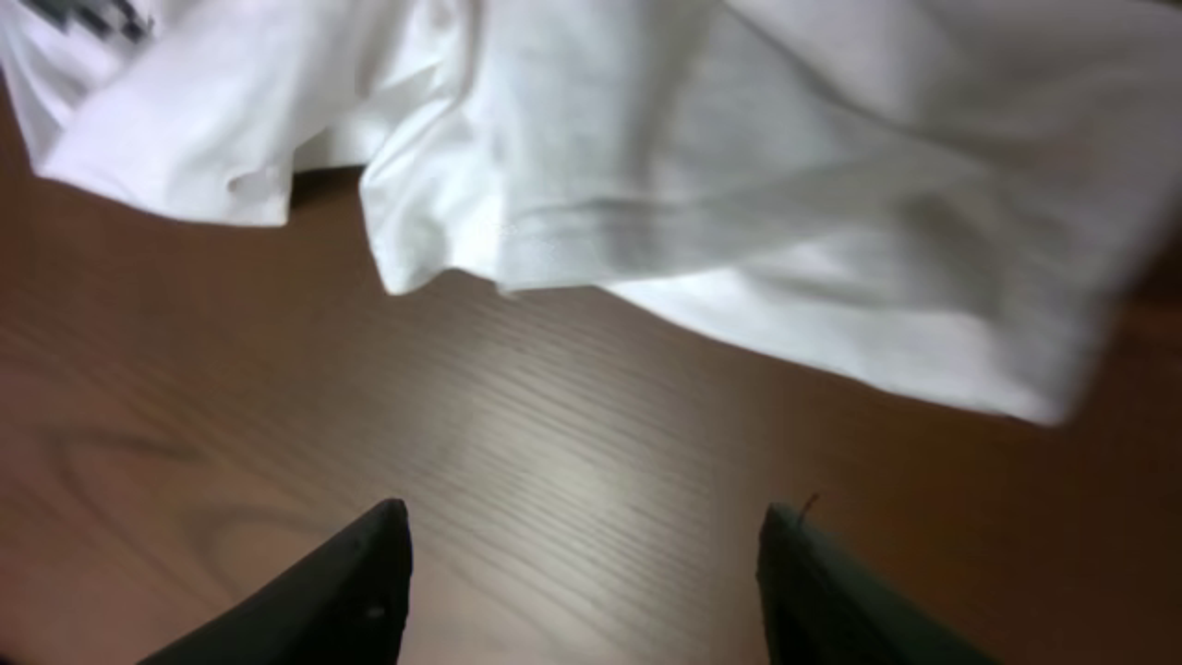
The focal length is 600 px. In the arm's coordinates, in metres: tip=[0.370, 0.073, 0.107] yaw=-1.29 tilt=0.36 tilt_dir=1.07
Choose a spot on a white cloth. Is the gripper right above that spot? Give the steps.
White cloth: pixel (859, 178)
Where the gripper would land: (674, 373)
Gap right in the picture: about 0.054 m
Gap up in the picture: about 0.065 m
Picture right, in the arm's axes = (cos(yaw), sin(yaw)) = (cos(-1.29), sin(-1.29)) = (0.277, -0.961)
Picture up, in the arm's axes = (-sin(yaw), cos(yaw)) = (0.961, 0.277)
Move = gap right * picture right + gap up * picture up = 0.054 * (0.277, -0.961) + 0.065 * (0.961, 0.277) = (0.077, -0.034) m
Target = tip + move = (0.370, 0.073) + (0.077, -0.034) = (0.447, 0.039) m
Length of the move = sqrt(0.077^2 + (-0.034)^2) = 0.084 m
Lined up (within 0.02 m)? 0.084 >= 0.02, so no
